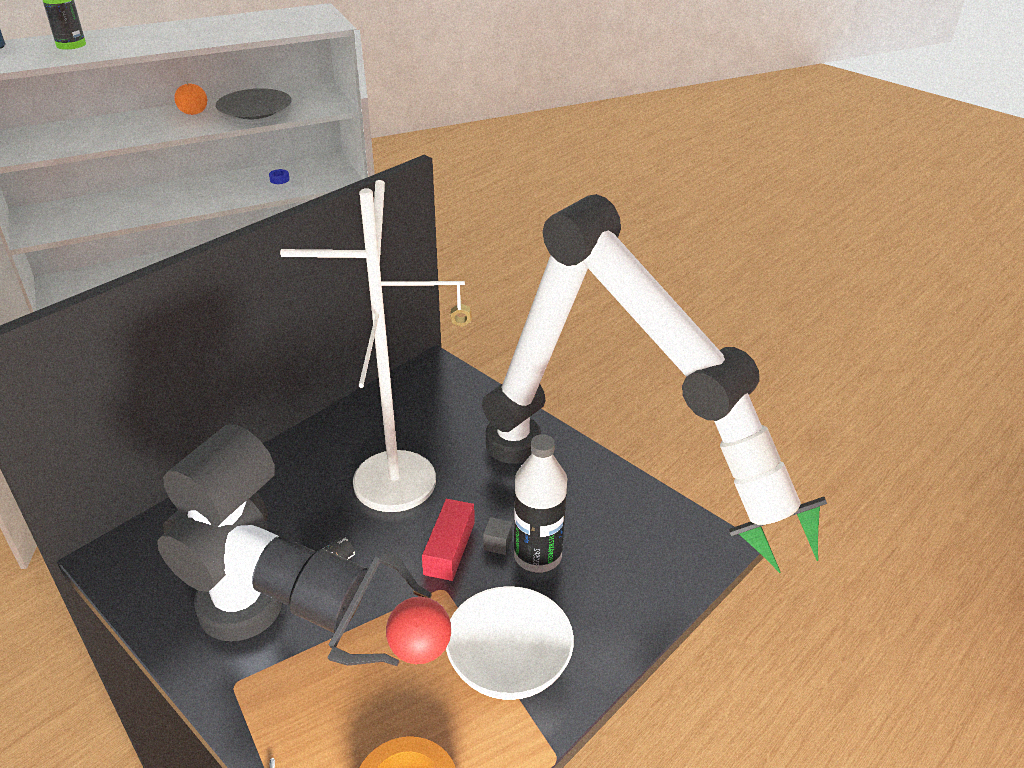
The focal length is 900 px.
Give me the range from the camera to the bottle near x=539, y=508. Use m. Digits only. 1.17
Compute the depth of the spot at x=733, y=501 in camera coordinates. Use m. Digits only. 2.37
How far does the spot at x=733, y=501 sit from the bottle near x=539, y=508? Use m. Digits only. 1.33
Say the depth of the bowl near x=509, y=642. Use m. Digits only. 1.15
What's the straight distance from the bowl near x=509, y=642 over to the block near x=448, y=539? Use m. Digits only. 0.17
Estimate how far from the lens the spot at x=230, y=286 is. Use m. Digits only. 1.26
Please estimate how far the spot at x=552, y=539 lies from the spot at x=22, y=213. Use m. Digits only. 1.79
